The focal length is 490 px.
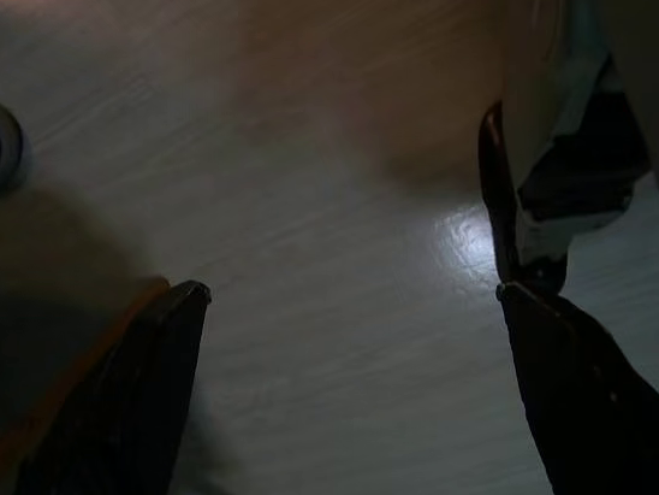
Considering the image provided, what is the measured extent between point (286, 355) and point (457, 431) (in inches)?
8.49

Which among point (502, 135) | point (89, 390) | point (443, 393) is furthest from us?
point (443, 393)

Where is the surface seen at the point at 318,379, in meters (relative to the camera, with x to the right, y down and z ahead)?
(-0.014, 0.157, 0.581)

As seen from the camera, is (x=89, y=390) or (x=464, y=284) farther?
(x=464, y=284)

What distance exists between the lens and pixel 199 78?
493mm

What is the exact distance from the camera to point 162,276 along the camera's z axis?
578 mm

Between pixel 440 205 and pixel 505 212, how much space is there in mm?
68

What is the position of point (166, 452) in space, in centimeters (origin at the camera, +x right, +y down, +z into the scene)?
(-2.8, 3.4, 8.2)

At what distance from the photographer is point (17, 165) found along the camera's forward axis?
0.56m

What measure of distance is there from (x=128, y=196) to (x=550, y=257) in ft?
1.46

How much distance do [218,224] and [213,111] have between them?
0.12 m

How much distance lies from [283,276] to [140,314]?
18.11 inches

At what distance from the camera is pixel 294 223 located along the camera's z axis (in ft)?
1.72

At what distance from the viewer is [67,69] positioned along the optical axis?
1.702 ft

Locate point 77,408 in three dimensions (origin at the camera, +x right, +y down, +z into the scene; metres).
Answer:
(-0.036, 0.023, 0.069)

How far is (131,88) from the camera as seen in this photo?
1.674 feet

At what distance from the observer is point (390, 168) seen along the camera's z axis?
1.604 feet

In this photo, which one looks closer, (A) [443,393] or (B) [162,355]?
(B) [162,355]

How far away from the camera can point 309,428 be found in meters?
0.60

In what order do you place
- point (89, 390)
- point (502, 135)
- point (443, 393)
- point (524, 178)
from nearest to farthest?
1. point (89, 390)
2. point (524, 178)
3. point (502, 135)
4. point (443, 393)

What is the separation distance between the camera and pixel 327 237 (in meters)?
0.52

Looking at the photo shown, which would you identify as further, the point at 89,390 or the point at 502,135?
the point at 502,135

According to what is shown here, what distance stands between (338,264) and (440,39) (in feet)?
0.80
